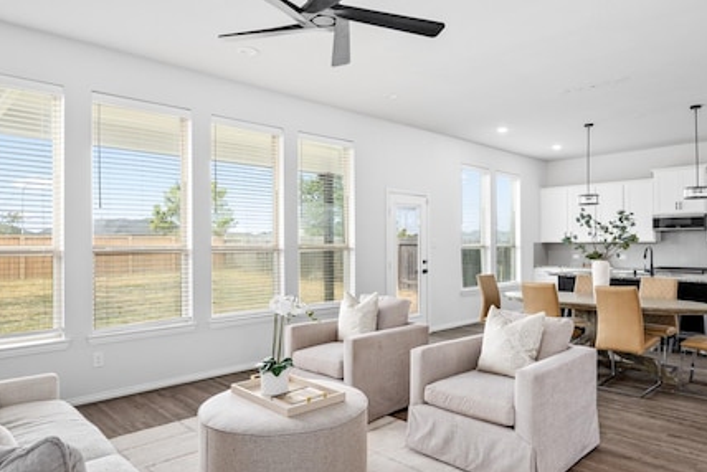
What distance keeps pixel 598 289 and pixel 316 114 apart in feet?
12.1

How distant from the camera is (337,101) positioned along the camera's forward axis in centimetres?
594

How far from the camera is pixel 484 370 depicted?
326 cm

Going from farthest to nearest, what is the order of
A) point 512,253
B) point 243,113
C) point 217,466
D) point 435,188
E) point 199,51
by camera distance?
1. point 512,253
2. point 435,188
3. point 243,113
4. point 199,51
5. point 217,466

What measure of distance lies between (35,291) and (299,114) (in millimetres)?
3168

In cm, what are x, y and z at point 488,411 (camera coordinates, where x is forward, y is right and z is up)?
(277, 77, -100)

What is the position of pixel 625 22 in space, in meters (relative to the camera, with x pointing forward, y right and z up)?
(3.70, 2.07, 1.63)

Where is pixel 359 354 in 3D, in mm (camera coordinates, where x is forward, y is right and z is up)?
(3611, 49, -864)

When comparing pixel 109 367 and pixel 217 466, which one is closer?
pixel 217 466

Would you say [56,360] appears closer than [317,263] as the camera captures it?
Yes

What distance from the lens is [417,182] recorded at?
7.15m

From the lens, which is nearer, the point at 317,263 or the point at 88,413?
the point at 88,413

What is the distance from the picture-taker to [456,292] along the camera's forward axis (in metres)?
7.74

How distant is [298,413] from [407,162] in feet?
16.7

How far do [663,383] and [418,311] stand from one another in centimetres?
334

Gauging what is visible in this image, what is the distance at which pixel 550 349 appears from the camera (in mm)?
3094

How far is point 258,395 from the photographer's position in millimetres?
2676

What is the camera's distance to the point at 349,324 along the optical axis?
423 cm

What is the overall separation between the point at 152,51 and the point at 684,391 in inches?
221

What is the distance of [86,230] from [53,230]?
23 cm

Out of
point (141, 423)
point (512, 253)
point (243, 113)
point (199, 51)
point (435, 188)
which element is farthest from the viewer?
point (512, 253)

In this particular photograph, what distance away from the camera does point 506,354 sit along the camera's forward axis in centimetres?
311

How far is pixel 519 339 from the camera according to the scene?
10.1ft
